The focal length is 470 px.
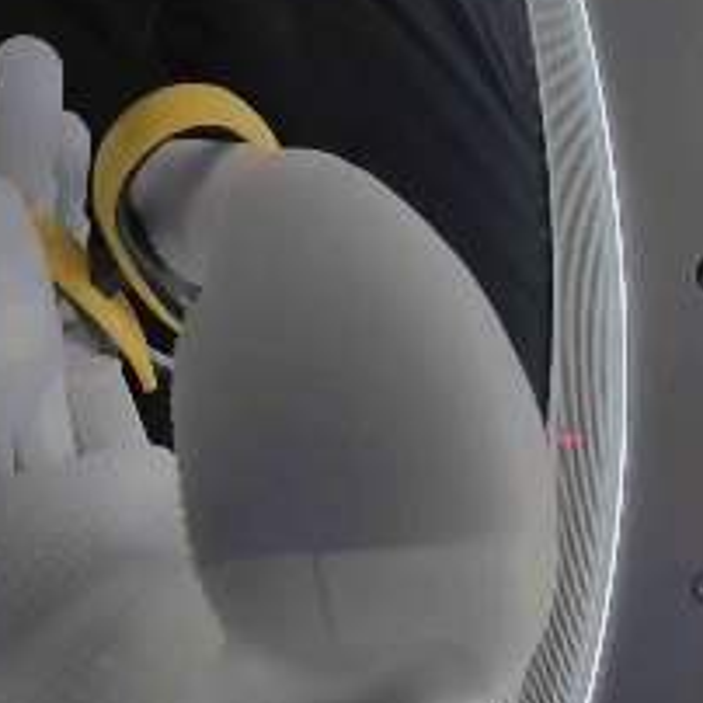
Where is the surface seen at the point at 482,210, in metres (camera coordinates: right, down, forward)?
(0.356, -0.279, 1.250)

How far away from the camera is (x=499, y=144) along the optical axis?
4.459ft

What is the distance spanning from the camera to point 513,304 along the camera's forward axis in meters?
1.363

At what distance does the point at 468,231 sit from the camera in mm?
1191

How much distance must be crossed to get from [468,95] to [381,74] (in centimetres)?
39.6

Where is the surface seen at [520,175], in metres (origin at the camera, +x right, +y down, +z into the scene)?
(0.550, -0.405, 1.452)

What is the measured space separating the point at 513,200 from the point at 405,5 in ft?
1.872

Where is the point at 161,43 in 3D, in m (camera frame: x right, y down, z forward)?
(-0.255, -0.354, 0.570)

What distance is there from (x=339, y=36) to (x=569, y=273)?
100.4 cm

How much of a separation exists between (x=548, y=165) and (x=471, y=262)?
2.093 feet

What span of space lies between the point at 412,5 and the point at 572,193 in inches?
30.73

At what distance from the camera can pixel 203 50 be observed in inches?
24.60

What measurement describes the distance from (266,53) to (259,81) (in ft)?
0.165

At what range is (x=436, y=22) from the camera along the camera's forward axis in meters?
1.161

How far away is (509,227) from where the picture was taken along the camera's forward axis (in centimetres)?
136.7

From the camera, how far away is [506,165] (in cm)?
138.2

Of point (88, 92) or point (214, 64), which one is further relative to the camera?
point (214, 64)

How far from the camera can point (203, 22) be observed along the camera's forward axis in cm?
62.6

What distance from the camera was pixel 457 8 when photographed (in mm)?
1259
